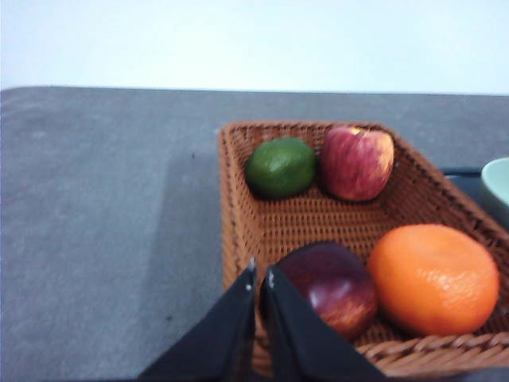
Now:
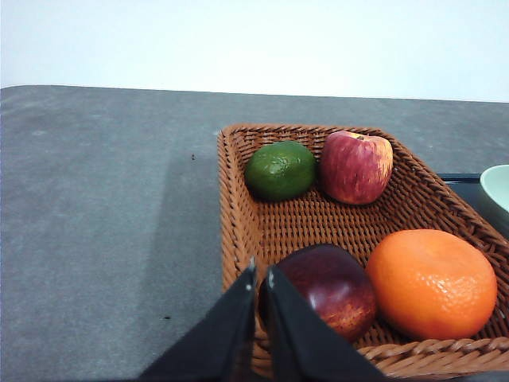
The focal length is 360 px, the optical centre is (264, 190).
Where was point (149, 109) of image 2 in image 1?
[148, 108]
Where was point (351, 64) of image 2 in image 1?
[351, 58]
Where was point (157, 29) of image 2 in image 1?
[155, 28]
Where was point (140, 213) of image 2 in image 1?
[140, 213]
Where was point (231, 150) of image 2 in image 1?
[231, 148]
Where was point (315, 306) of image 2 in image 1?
[315, 305]
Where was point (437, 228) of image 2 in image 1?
[439, 223]
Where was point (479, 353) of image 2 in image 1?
[481, 349]
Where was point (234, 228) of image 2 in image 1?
[234, 227]
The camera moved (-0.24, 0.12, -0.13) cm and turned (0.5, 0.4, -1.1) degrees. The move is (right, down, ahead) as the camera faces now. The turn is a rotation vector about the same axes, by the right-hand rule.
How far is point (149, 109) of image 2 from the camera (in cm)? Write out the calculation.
In image 1: (148, 108)
Lens distortion: small
With the camera's turn undone = (148, 108) rotated by (-0.5, -0.4, 1.1) degrees = (147, 109)
Parallax in x = 147 - 149 = -2 px, too small to triangulate
Depth by eye ~ 60.6 cm
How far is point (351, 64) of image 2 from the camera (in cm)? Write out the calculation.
In image 1: (351, 58)
Lens distortion: small
With the camera's turn undone = (351, 58) rotated by (-0.5, -0.4, 1.1) degrees = (351, 63)
Parallax in y = 63 - 64 = -1 px, too small to triangulate
Depth by eye ~ 71.9 cm
